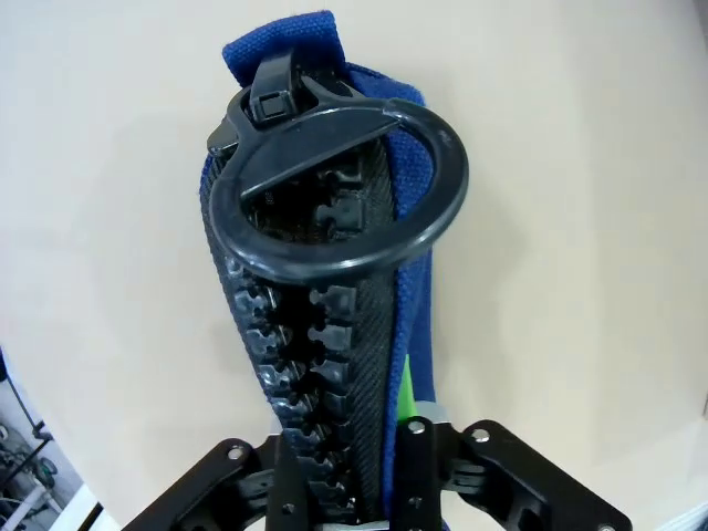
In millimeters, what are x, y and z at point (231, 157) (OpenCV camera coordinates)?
(-26, -24, 79)

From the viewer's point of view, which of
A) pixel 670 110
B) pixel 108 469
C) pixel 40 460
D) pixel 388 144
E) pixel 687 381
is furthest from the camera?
pixel 40 460

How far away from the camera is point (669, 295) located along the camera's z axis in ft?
0.583

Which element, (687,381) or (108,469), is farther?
(108,469)

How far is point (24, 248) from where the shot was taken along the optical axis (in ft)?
0.605

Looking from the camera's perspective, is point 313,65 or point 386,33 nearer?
point 313,65

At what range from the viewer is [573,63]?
0.484 ft

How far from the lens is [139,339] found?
0.197 meters

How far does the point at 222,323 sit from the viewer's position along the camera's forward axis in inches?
7.52

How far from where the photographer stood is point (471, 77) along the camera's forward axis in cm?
15.3

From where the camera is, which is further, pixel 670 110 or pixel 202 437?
pixel 202 437

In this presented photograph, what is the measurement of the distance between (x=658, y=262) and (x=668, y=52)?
114 millimetres

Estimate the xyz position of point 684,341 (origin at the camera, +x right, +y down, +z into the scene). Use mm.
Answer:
(203, 43, 186)

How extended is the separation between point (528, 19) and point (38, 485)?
2.809 meters

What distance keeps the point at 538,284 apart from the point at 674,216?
0.091m

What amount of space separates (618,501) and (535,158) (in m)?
0.268

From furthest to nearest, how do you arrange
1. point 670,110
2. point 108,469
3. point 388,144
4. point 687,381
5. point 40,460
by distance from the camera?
point 40,460 > point 108,469 > point 687,381 > point 670,110 > point 388,144

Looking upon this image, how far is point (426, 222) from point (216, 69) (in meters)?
0.139

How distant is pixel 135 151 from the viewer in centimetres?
16.7

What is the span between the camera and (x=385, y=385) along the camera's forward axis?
0.283 feet

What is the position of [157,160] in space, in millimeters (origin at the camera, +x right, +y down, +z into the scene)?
(-93, -52, 169)

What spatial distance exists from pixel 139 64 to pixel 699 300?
33.2 centimetres

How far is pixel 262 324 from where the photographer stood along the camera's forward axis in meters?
0.076
